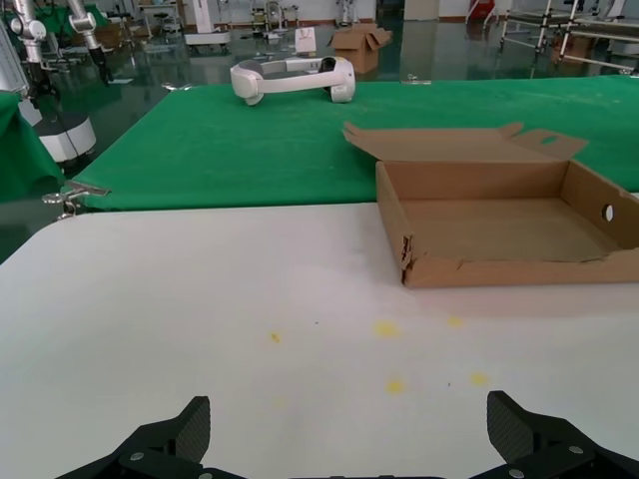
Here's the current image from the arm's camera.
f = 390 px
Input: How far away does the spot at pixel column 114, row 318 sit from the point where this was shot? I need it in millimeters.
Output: 379 millimeters.
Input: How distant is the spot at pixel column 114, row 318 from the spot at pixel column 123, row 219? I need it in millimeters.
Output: 204 millimeters.
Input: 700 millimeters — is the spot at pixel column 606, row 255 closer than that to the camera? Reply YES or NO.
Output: YES.
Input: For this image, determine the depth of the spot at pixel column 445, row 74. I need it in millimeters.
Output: 3758 millimeters.
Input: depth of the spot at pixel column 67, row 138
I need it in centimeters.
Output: 248.5 centimeters.
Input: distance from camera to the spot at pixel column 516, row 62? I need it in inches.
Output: 161.6 inches.
